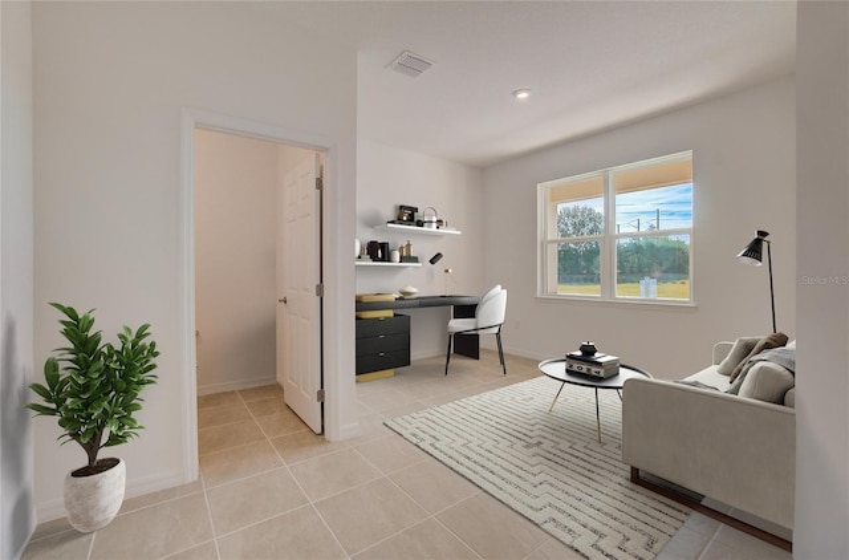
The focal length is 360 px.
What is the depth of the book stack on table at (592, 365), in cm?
258.0
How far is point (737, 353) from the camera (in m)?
2.541
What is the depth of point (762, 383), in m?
1.559
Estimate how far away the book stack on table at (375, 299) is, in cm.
373.6
